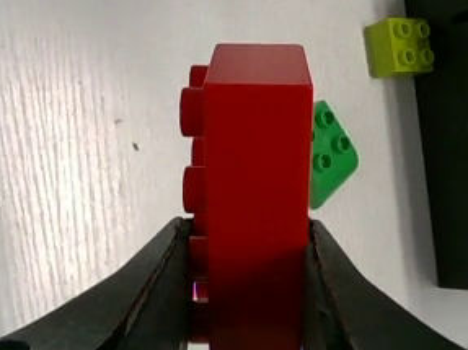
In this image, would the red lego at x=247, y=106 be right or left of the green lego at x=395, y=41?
left
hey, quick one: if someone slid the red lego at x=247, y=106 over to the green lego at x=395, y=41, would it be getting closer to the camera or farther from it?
farther
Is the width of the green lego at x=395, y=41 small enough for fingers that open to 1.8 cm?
no
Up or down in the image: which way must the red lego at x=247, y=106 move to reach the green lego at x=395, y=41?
up
